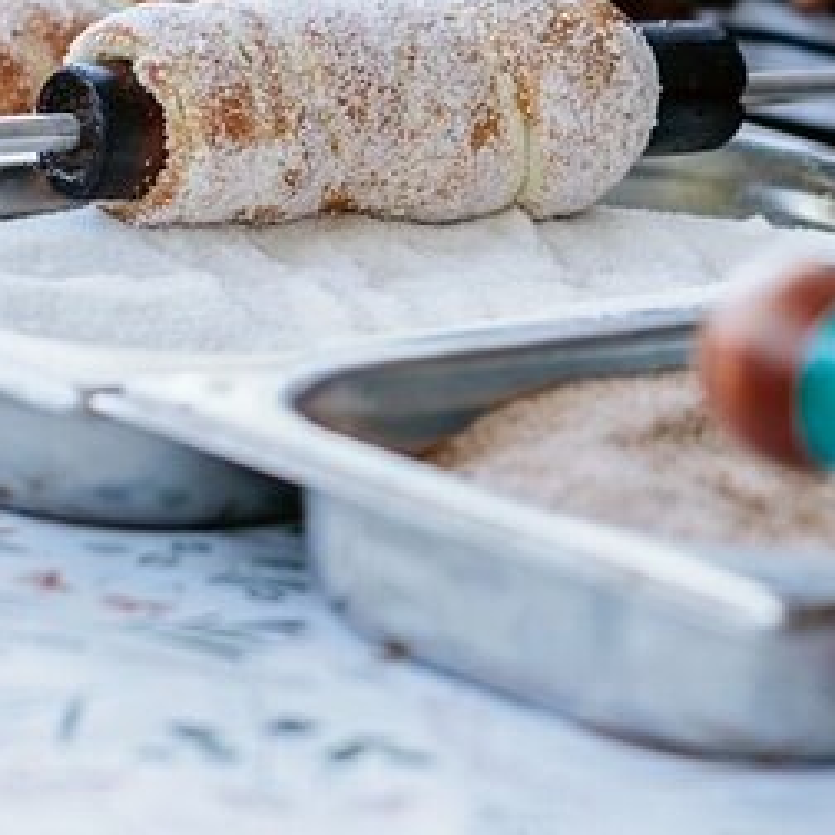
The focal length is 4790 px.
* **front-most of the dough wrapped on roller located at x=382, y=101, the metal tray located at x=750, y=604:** the metal tray
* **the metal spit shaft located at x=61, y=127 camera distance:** 154 cm
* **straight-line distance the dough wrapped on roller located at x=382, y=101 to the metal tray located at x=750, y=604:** 42 cm
